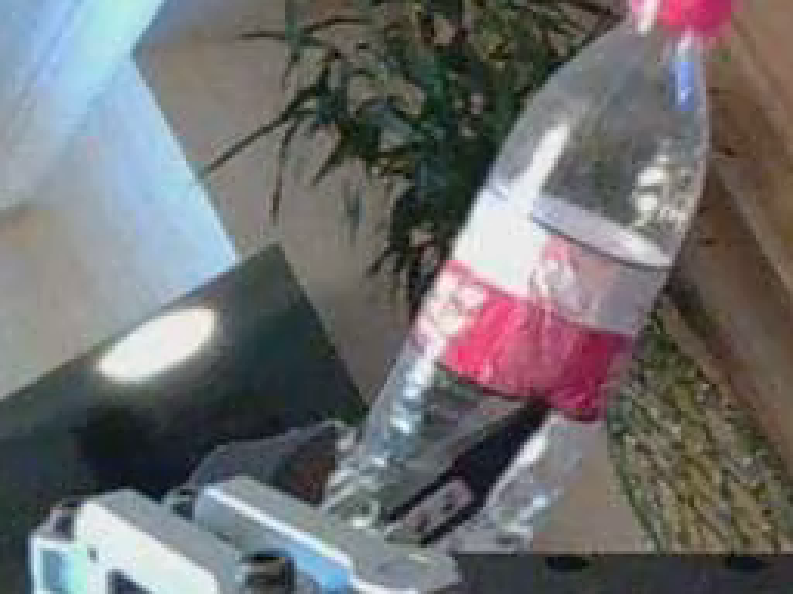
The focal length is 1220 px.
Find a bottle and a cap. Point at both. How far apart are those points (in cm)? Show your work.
Bottle: pixel (565, 252), depth ≈ 37.3 cm
Cap: pixel (695, 4), depth ≈ 37.8 cm
Difference across the image ≈ 8.7 cm
Depth difference = 37.8 - 37.3 = 0.5 cm
Distance = √(difference across the image² + depth difference²) = √(8.7² + 0.5²) = 8.7 cm
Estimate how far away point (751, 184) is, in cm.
282.8
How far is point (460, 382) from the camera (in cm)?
37.8
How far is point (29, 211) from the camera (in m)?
3.416
